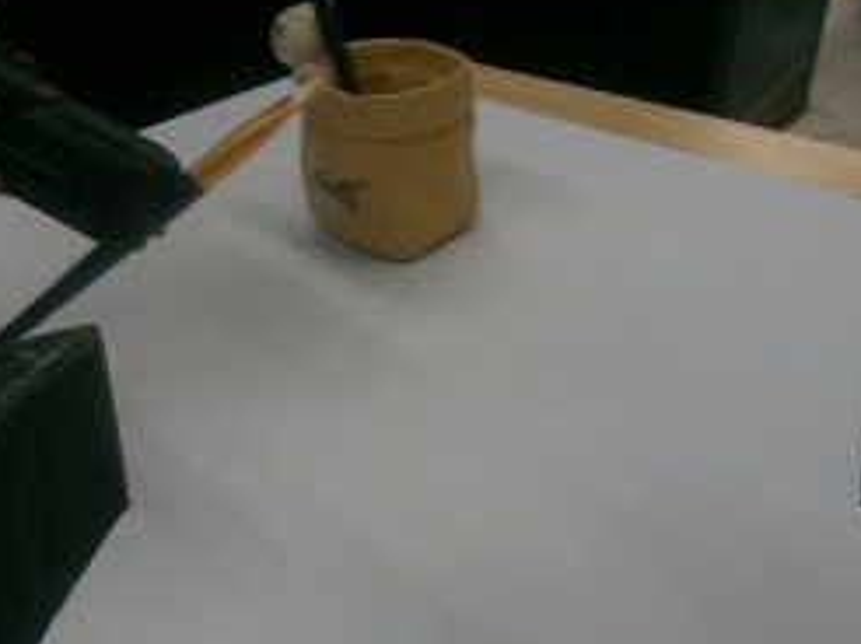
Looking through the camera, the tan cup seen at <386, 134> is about 12 inches away.
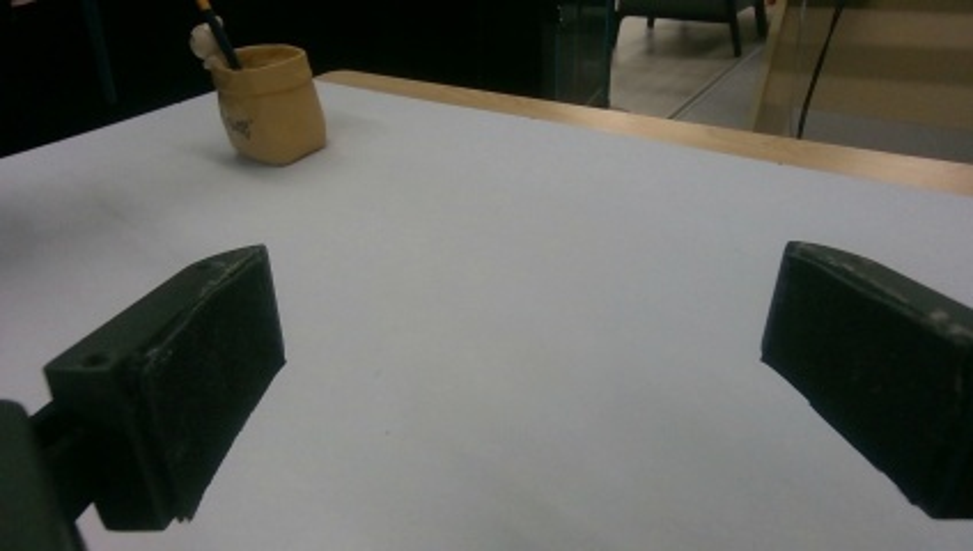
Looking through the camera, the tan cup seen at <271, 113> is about 15 inches away.
